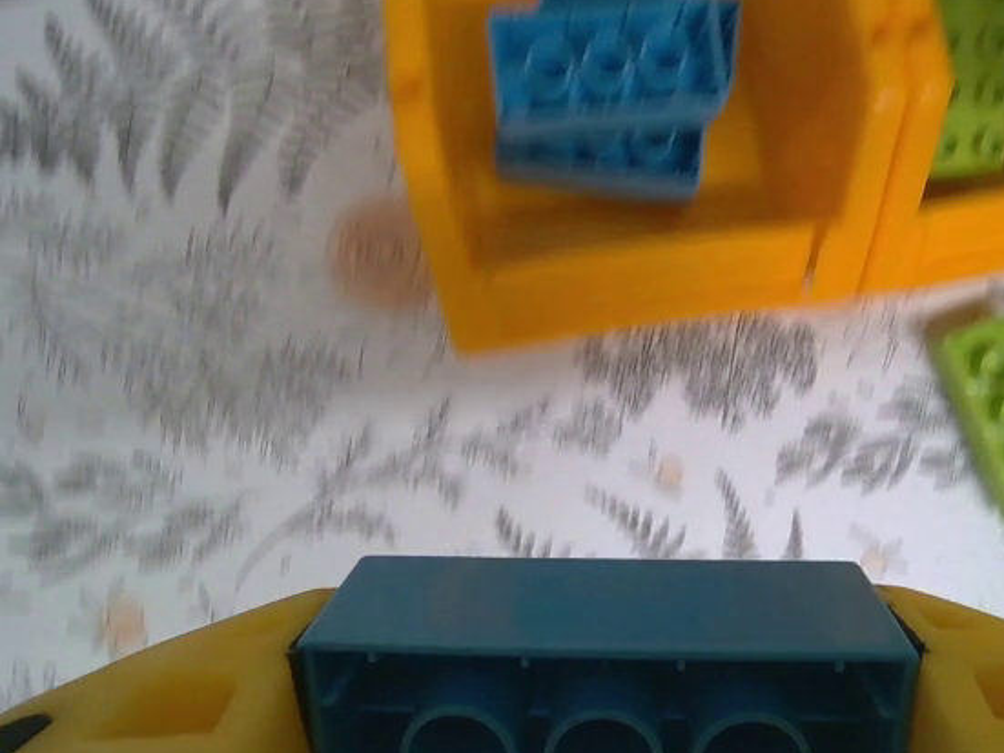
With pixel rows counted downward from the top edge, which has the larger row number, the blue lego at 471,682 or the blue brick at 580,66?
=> the blue lego
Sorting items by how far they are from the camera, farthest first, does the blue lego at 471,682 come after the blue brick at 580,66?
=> yes
